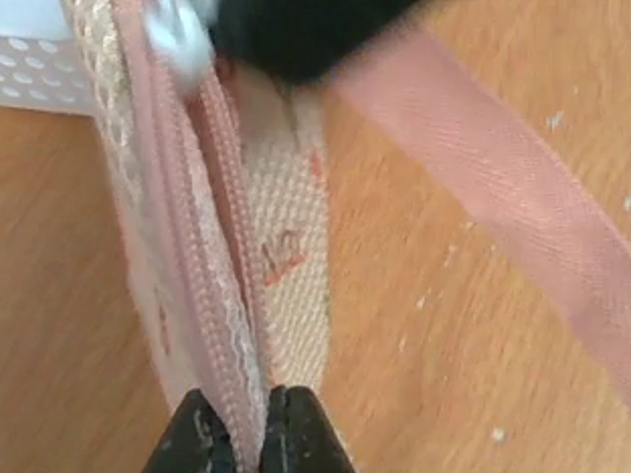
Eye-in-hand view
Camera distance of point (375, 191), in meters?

0.348 m

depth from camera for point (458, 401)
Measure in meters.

0.313 m

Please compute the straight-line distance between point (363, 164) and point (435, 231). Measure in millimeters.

44 mm

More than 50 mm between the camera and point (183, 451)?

yes

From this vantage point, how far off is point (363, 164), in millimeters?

353 mm

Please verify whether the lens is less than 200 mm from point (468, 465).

no

